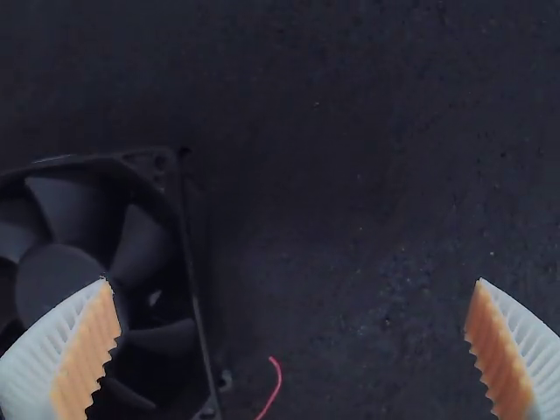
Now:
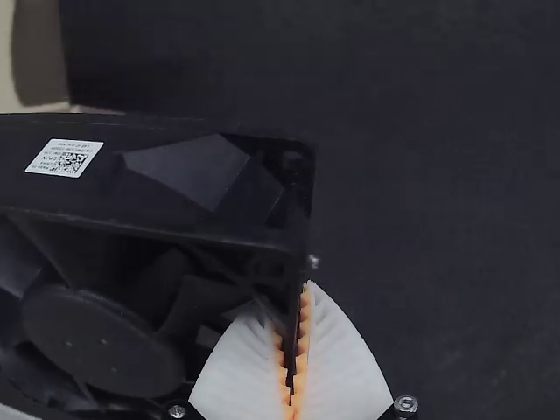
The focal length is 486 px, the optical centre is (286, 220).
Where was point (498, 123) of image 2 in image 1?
[354, 190]
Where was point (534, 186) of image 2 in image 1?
[423, 308]
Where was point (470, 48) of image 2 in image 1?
[302, 27]
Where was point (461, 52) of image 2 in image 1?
[281, 37]
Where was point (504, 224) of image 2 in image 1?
[357, 373]
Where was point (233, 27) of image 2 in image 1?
out of view
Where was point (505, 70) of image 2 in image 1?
[380, 73]
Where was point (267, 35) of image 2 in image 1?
out of view
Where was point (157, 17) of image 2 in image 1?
out of view
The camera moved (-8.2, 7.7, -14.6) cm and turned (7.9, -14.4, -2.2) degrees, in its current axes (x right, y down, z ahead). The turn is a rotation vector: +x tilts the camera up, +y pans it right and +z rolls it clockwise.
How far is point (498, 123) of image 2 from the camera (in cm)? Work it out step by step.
In image 1: (354, 190)
Lens distortion: too large to triangulate
Estimated depth ≈ 28.8 cm
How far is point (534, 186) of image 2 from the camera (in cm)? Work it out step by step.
In image 1: (423, 308)
Lens distortion: too large to triangulate
Estimated depth ≈ 28.4 cm
